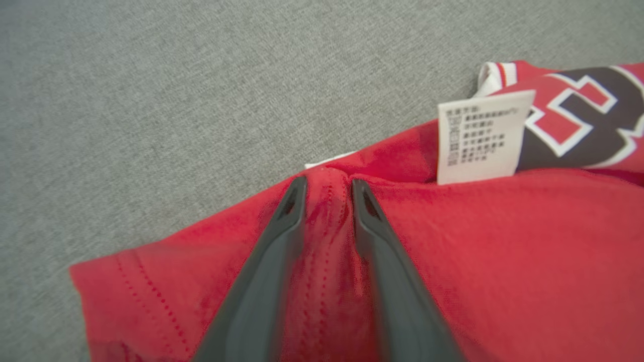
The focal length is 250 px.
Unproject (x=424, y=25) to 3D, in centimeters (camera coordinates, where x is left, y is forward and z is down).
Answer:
(-5.5, 12.6, -7.8)

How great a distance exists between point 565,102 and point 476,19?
72 millimetres

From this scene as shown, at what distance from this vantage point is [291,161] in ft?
0.335

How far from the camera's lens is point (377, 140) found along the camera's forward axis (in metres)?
0.108

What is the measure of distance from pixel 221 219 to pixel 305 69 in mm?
76

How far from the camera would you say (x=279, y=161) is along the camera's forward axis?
102 mm

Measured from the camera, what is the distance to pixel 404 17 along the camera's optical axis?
0.126 m

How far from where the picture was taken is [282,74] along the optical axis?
0.112 metres

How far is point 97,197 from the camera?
0.093 m

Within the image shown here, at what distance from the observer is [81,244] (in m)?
0.089

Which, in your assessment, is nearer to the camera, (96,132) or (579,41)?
(96,132)

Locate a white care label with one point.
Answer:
(480, 136)

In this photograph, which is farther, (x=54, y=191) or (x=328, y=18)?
(x=328, y=18)

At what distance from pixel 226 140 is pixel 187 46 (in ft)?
0.174

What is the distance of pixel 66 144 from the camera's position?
0.319 ft

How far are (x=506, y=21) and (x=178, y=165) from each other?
186 mm

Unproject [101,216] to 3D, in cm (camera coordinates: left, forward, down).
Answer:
(8.5, 9.1, 1.7)
